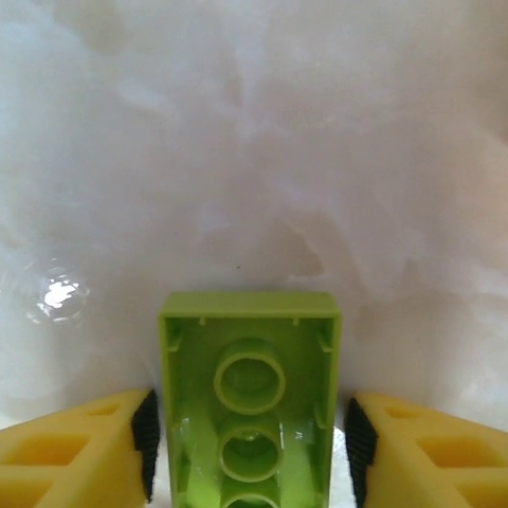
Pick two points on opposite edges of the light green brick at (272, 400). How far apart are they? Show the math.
Actual size ≈ 3.3 cm
Edge pixels: (164, 400), (334, 400)
Apparent size = 334 - 164 = 170 px
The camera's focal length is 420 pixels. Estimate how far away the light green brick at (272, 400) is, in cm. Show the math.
Depth = focal length * actual size / apparent size = 420 * 3.3 / 170 = 8.2 cm
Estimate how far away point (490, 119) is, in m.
0.07
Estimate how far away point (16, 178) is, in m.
0.08
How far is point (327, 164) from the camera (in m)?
0.08
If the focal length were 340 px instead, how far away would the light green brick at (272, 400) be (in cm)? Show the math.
Depth = focal length * actual size / apparent size = 340 * 3.3 / 170 = 6.6 cm
